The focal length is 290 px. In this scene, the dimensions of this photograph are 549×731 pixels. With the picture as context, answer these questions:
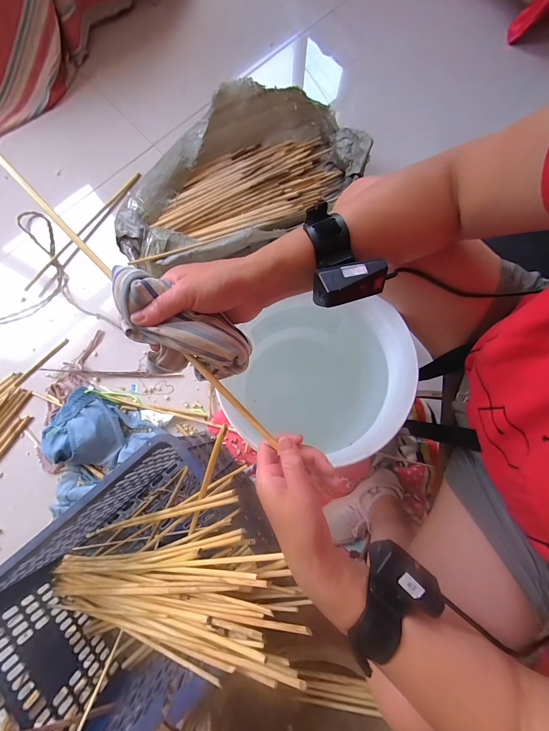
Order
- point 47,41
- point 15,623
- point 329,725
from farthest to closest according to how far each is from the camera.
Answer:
point 47,41
point 329,725
point 15,623

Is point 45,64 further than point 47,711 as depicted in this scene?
Yes

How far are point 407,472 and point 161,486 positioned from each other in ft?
2.000

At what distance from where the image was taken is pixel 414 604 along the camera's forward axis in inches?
10.20

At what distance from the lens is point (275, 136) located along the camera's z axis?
3.089 ft

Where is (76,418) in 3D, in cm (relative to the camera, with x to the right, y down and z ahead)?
(-48.4, 13.1, 71.0)

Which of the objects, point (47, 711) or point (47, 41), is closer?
point (47, 711)

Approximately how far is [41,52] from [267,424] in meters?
1.303

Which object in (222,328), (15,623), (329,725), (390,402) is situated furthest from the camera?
(329,725)

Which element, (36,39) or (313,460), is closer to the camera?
(313,460)

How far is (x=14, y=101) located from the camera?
0.918 metres

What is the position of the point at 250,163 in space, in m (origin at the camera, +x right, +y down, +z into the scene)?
(-0.070, -0.600, 0.860)

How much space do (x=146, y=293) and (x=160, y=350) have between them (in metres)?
0.054

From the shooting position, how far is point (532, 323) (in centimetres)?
22.6

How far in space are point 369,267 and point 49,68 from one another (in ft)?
4.322

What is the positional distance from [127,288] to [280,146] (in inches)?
35.20

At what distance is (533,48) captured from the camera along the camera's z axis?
1123 millimetres

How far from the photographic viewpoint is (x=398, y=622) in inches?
10.21

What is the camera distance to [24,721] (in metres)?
0.478

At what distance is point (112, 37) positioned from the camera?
3.892 feet

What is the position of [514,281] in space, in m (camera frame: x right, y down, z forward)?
(0.317, -0.112, 0.384)

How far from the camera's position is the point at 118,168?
41.92 inches

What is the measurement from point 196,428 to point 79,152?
1.065 m
